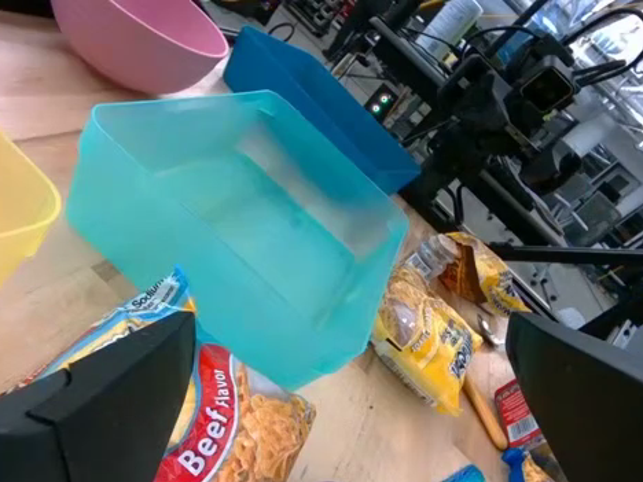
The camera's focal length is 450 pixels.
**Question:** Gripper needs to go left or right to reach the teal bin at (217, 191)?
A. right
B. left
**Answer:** B

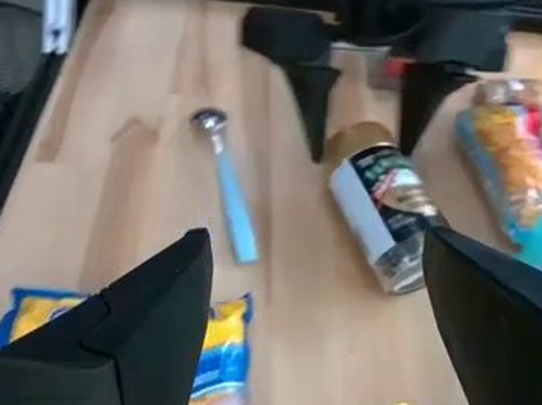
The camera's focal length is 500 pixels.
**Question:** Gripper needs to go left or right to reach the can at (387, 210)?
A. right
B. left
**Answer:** A

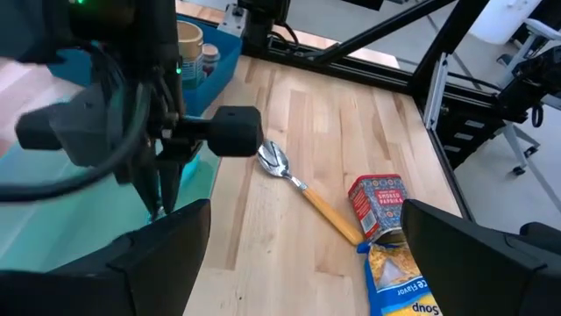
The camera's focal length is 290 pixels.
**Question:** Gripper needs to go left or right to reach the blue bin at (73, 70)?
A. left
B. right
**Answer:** A

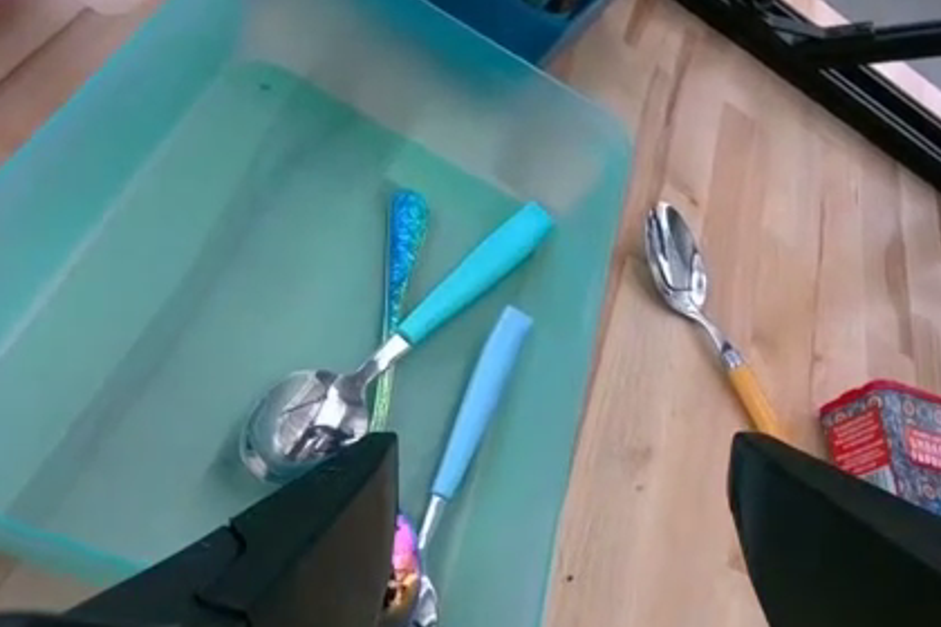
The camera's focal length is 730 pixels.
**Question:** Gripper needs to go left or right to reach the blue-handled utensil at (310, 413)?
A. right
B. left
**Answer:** B

